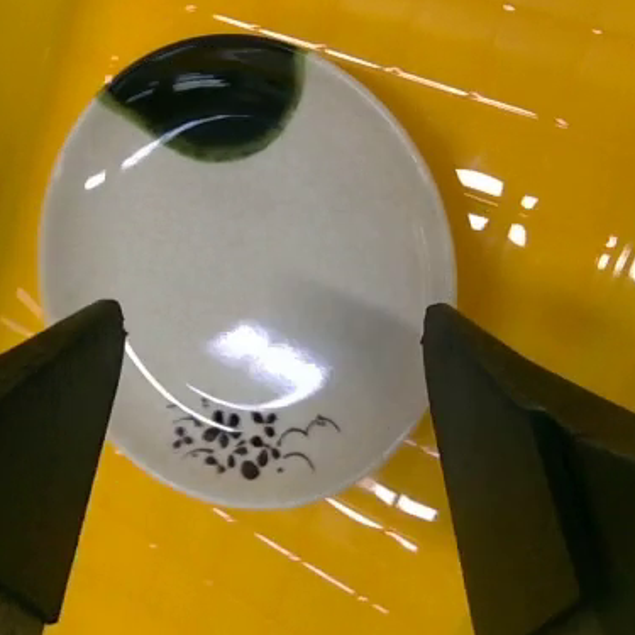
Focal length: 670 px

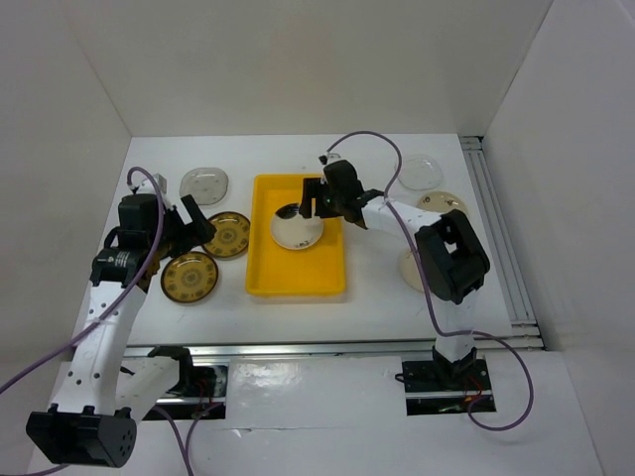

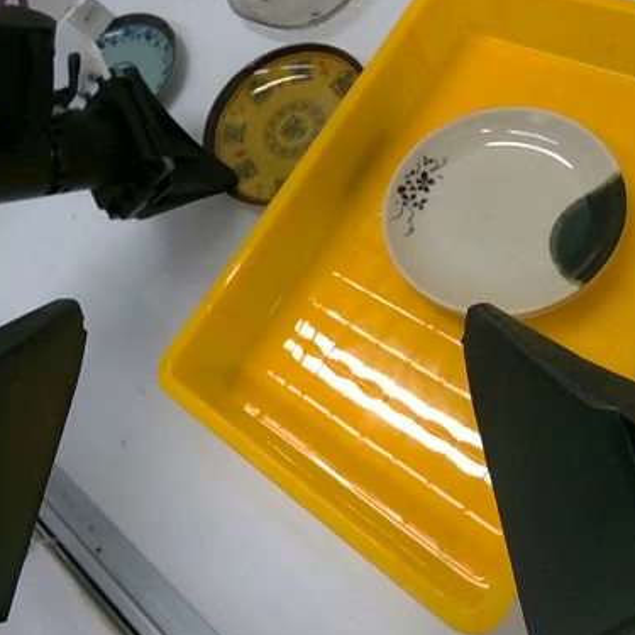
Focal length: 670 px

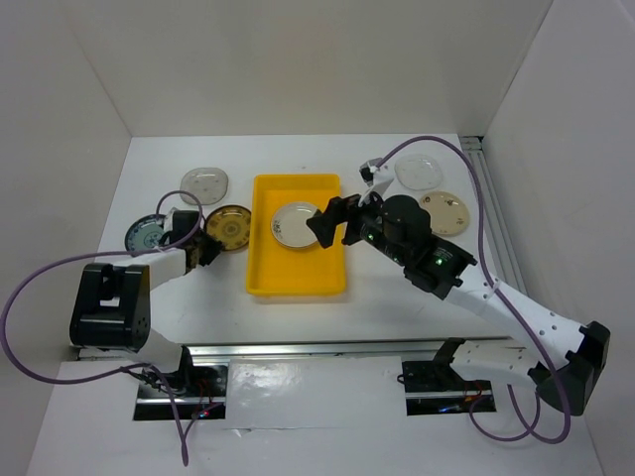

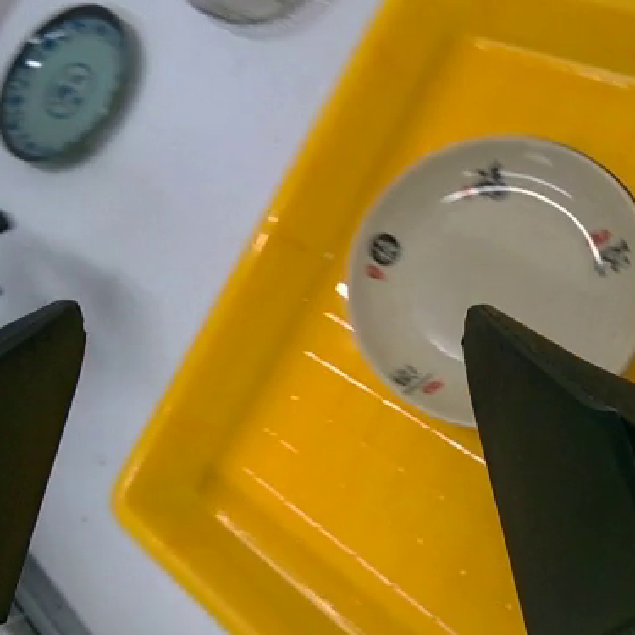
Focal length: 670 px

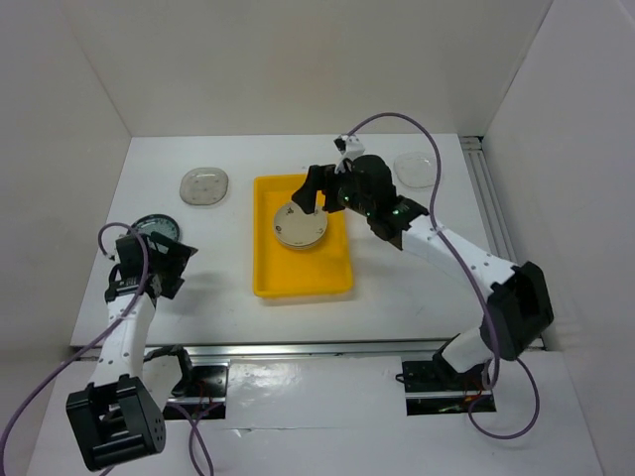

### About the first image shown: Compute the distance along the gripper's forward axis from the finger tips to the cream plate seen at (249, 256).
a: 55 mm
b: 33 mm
a

